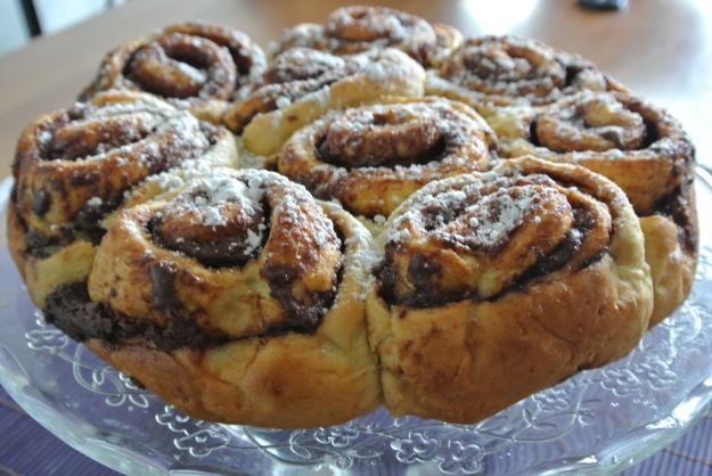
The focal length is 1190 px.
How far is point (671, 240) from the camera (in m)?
0.368
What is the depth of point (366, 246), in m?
0.355
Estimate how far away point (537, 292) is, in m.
0.331
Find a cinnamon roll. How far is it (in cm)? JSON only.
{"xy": [235, 303], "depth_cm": 33.9}
